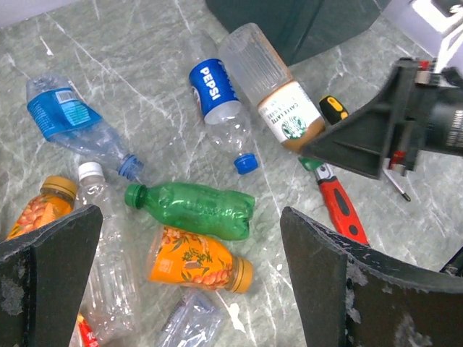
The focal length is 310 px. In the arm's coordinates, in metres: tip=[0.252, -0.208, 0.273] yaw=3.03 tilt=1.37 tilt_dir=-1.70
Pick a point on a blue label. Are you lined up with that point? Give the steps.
Blue label: pixel (213, 88)
Where the gripper would land if lowered vertically: (175, 280)
Gap right in the picture ≈ 0.040 m
Gap up in the picture ≈ 0.260 m
Picture right, in the arm's axes = (cos(yaw), sin(yaw)) = (cos(3.03), sin(3.03)) = (-0.994, 0.111)
Picture up, in the arm's axes = (-sin(yaw), cos(yaw)) = (-0.111, -0.994)
Move = gap right × picture right + gap up × picture up = 0.040 × (-0.994, 0.111) + 0.260 × (-0.111, -0.994) = (-0.069, -0.254) m
Goal = tip + move = (0.252, -0.208) + (-0.069, -0.254) = (0.183, -0.462) m
Distance to move = √((-0.069)² + (-0.254)²) = 0.263 m
Lined up (within 0.02 m)? 0.263 ≥ 0.02, so no
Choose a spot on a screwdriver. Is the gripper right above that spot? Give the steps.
Screwdriver: pixel (332, 108)
Where the gripper would land if lowered vertically: (175, 280)
Gap right in the picture ≈ 0.230 m
Gap up in the picture ≈ 0.265 m
Picture right, in the arm's axes = (cos(yaw), sin(yaw)) = (cos(3.03), sin(3.03)) = (-0.994, 0.111)
Picture up, in the arm's axes = (-sin(yaw), cos(yaw)) = (-0.111, -0.994)
Move = gap right × picture right + gap up × picture up = 0.230 × (-0.994, 0.111) + 0.265 × (-0.111, -0.994) = (-0.258, -0.238) m
Goal = tip + move = (0.252, -0.208) + (-0.258, -0.238) = (-0.006, -0.446) m
Distance to move = √((-0.258)² + (-0.238)²) = 0.351 m
Lined up (within 0.02 m)? 0.351 ≥ 0.02, so no
